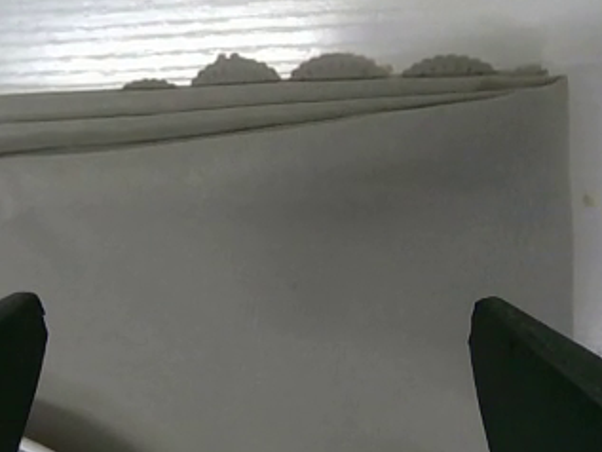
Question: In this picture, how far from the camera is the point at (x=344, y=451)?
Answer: ~0.253 meters

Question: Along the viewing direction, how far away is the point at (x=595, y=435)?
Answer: ~0.088 meters

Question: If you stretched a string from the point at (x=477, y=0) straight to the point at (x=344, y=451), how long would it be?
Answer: ~0.150 meters

